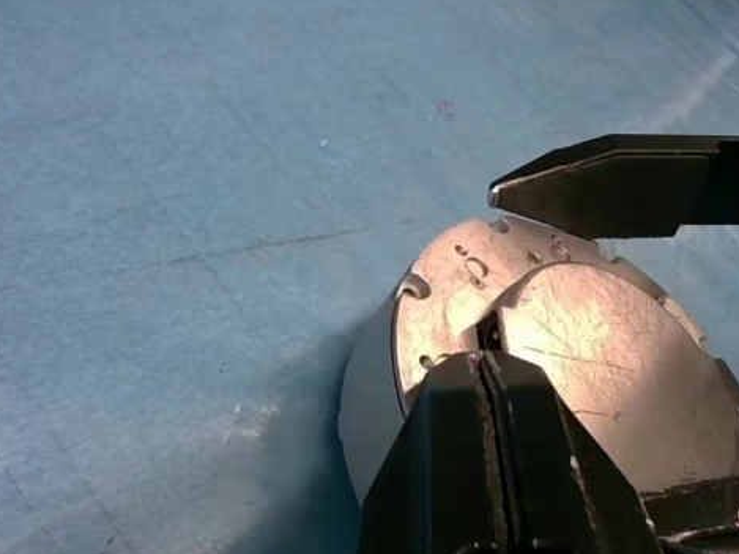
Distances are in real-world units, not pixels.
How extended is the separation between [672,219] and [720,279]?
0.160 meters

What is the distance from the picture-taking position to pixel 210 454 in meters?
0.136

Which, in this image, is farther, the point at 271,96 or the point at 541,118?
the point at 541,118

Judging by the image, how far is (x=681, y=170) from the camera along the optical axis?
0.464 ft

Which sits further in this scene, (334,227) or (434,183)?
(434,183)

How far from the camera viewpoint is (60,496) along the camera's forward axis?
0.394 ft

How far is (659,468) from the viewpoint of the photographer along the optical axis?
0.116 metres

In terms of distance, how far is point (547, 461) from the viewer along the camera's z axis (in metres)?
0.066

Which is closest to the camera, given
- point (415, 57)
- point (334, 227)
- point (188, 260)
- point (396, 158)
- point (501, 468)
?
point (501, 468)

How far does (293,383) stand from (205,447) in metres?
0.027

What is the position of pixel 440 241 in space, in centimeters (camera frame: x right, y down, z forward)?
(1.6, -0.8, 13.8)

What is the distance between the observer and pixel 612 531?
0.193ft

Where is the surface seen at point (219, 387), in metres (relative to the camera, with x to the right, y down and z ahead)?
(-0.034, 0.026, 0.147)

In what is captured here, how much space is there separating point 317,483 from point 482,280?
0.060 metres

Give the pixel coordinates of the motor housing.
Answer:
(363,402)

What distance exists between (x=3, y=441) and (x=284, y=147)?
119mm

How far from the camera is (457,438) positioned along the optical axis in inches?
2.79

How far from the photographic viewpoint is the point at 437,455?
6.9cm
